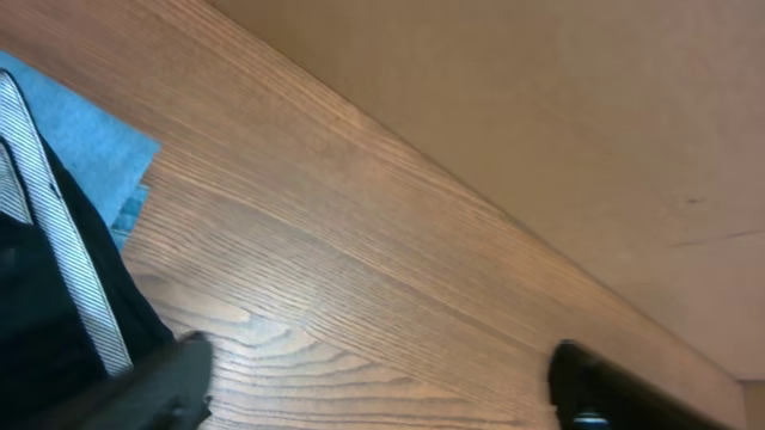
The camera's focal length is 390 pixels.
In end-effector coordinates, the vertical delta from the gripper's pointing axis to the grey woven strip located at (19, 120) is 1.0 inches up.
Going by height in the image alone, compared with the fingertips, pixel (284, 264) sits higher.
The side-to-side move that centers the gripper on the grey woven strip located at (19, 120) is 8.2 inches left.
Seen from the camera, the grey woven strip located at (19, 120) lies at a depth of 8.7 inches.
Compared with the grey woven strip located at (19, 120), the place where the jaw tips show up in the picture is lower.
